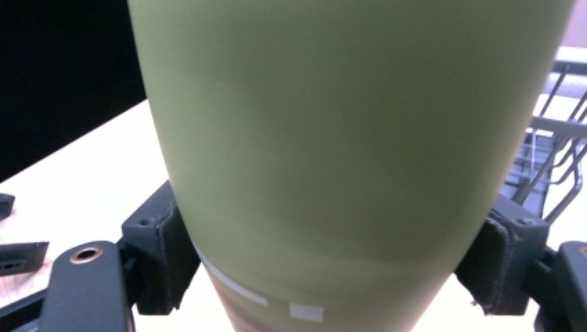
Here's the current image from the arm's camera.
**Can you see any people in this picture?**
No, nobody is visible.

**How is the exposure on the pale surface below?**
The pale surface is so bright that it looks washed out.

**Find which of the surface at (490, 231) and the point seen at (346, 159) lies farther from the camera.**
surface at (490, 231)

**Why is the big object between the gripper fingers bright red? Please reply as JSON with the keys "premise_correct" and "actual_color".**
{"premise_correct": false, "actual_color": "muted green"}

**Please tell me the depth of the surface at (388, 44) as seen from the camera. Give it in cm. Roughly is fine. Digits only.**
3

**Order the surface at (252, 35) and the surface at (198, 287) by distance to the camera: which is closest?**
surface at (252, 35)

